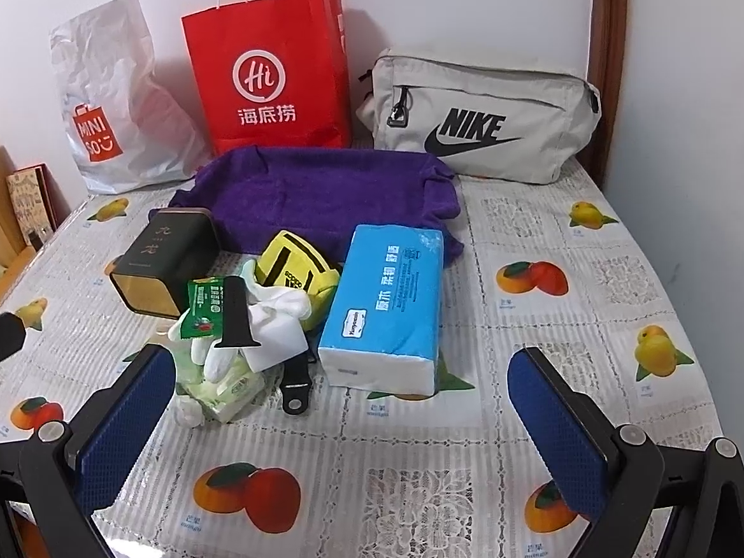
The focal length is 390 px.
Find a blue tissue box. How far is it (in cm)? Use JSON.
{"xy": [378, 341], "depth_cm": 27.8}
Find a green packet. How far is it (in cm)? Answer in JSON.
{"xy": [204, 321], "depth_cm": 29.3}
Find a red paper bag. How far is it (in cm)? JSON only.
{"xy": [268, 59], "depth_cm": 52.8}
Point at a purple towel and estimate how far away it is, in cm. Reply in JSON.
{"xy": [314, 195], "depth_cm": 54.7}
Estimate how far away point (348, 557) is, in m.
0.195
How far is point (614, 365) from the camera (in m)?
0.282
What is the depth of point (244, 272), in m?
0.386
